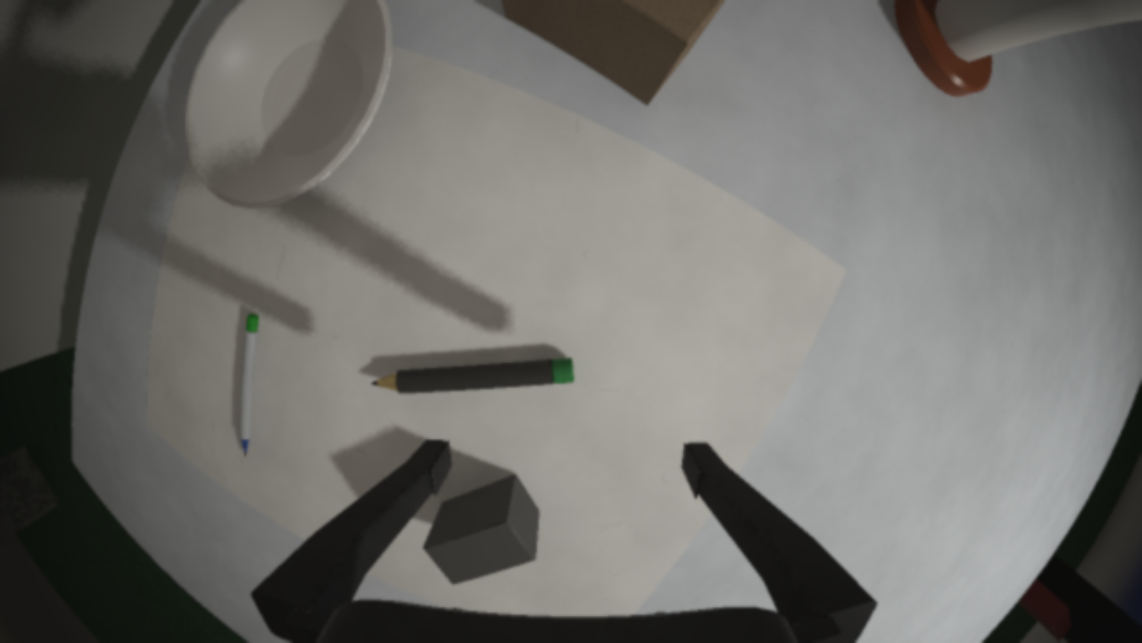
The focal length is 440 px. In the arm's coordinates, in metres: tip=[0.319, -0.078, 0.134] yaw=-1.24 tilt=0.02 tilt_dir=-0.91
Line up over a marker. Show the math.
Marker: pixel (480, 377)
Spot straight below the gripper: (565, 401)
Gap right in the picture ≈ -0.042 m
Gap up in the picture ≈ 0.017 m
Picture right, in the arm's axes = (cos(yaw), sin(yaw)) = (cos(-1.24), sin(-1.24)) = (0.325, -0.946)
Picture up, in the arm's axes = (-sin(yaw), cos(yaw)) = (0.946, 0.325)
Move = gap right * picture right + gap up * picture up = -0.042 * (0.325, -0.946) + 0.017 * (0.946, 0.325) = (0.002, 0.045) m
New position = tip + move = (0.319, -0.078) + (0.002, 0.045) = (0.321, -0.033) m
Length of the move = sqrt(0.002^2 + 0.045^2) = 0.045 m
Lined up already (within 0.02 m)? 0.045 >= 0.02, so no
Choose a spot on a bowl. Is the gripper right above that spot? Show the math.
Bowl: pixel (286, 95)
Spot straight below the gripper: (565, 401)
Gap right in the picture ≈ -0.159 m
Gap up in the picture ≈ 0.171 m
Picture right, in the arm's axes = (cos(yaw), sin(yaw)) = (cos(-1.24), sin(-1.24)) = (0.325, -0.946)
Picture up, in the arm's axes = (-sin(yaw), cos(yaw)) = (0.946, 0.325)
Move = gap right * picture right + gap up * picture up = -0.159 * (0.325, -0.946) + 0.171 * (0.946, 0.325) = (0.110, 0.206) m
New position = tip + move = (0.319, -0.078) + (0.110, 0.206) = (0.429, 0.128) m
Length of the move = sqrt(0.110^2 + 0.206^2) = 0.234 m
Lined up (within 0.02 m)? 0.234 >= 0.02, so no
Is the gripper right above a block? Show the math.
Block: pixel (484, 531)
Spot straight below the gripper: (565, 401)
Gap right in the picture ≈ -0.039 m
Gap up in the picture ≈ -0.050 m
Picture right, in the arm's axes = (cos(yaw), sin(yaw)) = (cos(-1.24), sin(-1.24)) = (0.325, -0.946)
Picture up, in the arm's axes = (-sin(yaw), cos(yaw)) = (0.946, 0.325)
Move = gap right * picture right + gap up * picture up = -0.039 * (0.325, -0.946) + (-0.050) * (0.946, 0.325) = (-0.060, 0.021) m
New position = tip + move = (0.319, -0.078) + (-0.060, 0.021) = (0.259, -0.057) m
Length of the move = sqrt((-0.060)^2 + 0.021^2) = 0.064 m
Lined up (within 0.02 m)? 0.064 >= 0.02, so no
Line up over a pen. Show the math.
Pen: pixel (247, 379)
Spot straight below the gripper: (565, 401)
Gap right in the picture ≈ -0.193 m
Gap up in the picture ≈ 0.007 m
Picture right, in the arm's axes = (cos(yaw), sin(yaw)) = (cos(-1.24), sin(-1.24)) = (0.325, -0.946)
Picture up, in the arm's axes = (-sin(yaw), cos(yaw)) = (0.946, 0.325)
Move = gap right * picture right + gap up * picture up = -0.193 * (0.325, -0.946) + 0.007 * (0.946, 0.325) = (-0.056, 0.185) m
New position = tip + move = (0.319, -0.078) + (-0.056, 0.185) = (0.263, 0.107) m
Length of the move = sqrt((-0.056)^2 + 0.185^2) = 0.193 m
Lined up already (within 0.02 m)? 0.193 >= 0.02, so no
